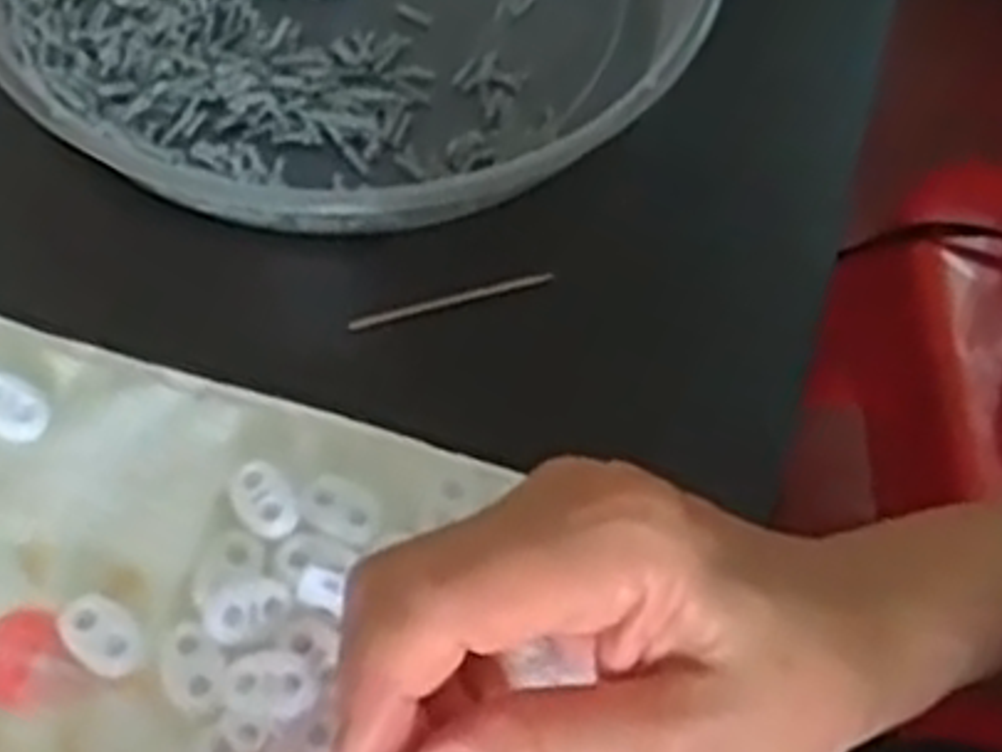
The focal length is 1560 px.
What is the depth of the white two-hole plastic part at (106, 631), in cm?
36.9
